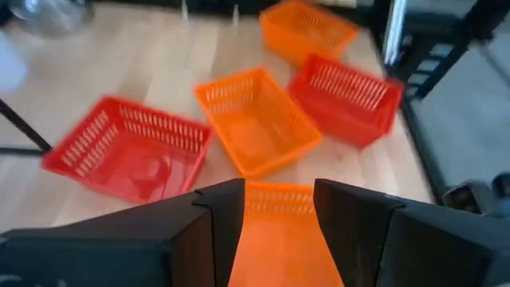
> whats the distance to the red basket at (347, 95) from the gripper fingers
(in cm) No need to be exact.
around 38 cm
> how far do the fingers have to go forward to get to the orange basket at (278, 238)
(in cm) No need to be exact.
around 16 cm
> Seen from my wrist camera, is the orange basket at (278, 238) above or below my line, and how far, in cm? No need to be exact.
16 cm down
